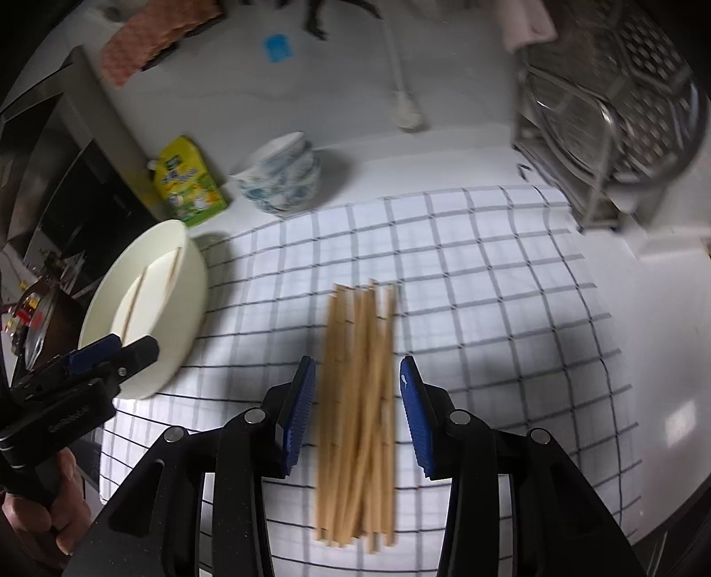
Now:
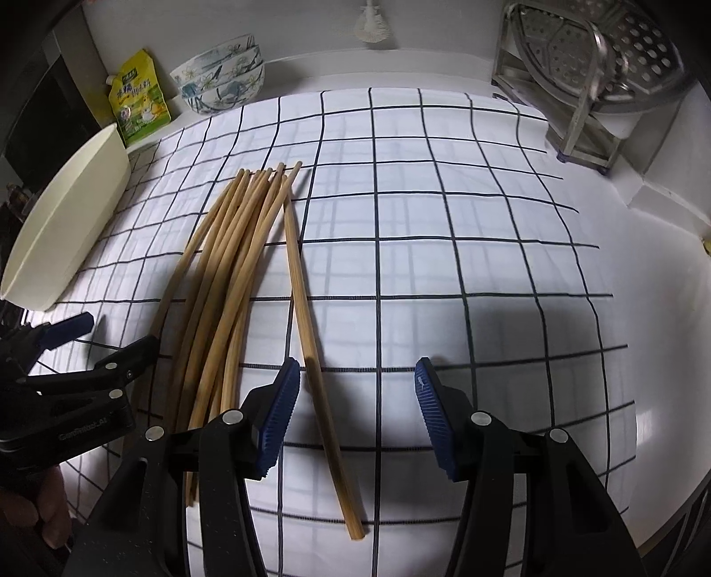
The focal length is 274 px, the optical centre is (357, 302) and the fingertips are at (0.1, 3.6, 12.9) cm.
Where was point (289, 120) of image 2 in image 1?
[361, 230]
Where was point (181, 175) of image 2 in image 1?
[272, 282]
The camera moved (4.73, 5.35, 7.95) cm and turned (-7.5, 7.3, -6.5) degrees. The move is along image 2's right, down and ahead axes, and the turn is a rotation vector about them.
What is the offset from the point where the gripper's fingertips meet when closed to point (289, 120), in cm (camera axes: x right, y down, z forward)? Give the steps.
Same point in image 1: (361, 230)
Lens distortion: too large to triangulate
Depth by eye ≈ 22.3 cm
Right of the camera ≈ -6.8 cm
Down from the camera ≈ -18.2 cm
Offset = (right, down, depth) − fingertips = (-6.8, -18.2, 22.3) − (0.1, 3.6, 12.9) = (-6.9, -21.8, 9.4) cm
Would the fingertips close on that exact spot? no
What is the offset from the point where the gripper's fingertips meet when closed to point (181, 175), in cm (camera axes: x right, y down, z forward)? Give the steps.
Same point in image 1: (272, 282)
Lens distortion: too large to triangulate
Depth by eye ≈ 21.8 cm
Right of the camera ≈ -18.2 cm
Down from the camera ≈ -13.2 cm
Offset = (right, down, depth) − fingertips = (-18.2, -13.2, 21.8) − (0.1, 3.6, 12.9) = (-18.3, -16.8, 8.9) cm
Would the fingertips close on that exact spot? no
